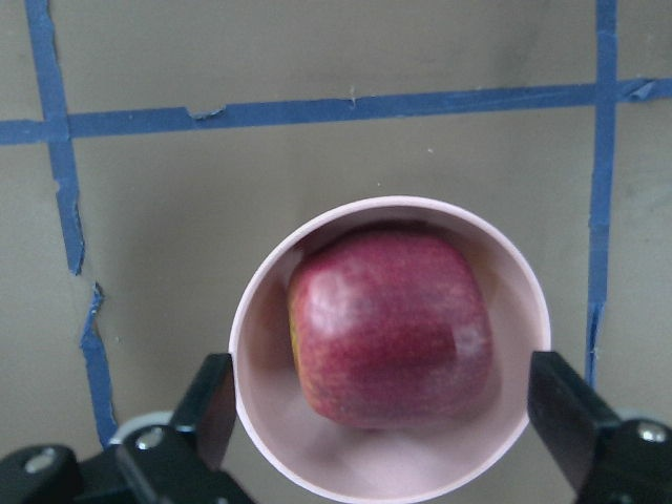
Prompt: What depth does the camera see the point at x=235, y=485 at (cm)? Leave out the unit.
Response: 8

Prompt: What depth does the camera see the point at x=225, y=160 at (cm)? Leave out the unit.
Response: 21

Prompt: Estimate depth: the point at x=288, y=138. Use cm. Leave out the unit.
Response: 22

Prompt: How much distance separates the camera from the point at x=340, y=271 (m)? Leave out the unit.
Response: 0.17

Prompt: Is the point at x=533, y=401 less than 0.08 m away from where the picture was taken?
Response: no

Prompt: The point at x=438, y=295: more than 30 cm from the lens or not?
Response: no

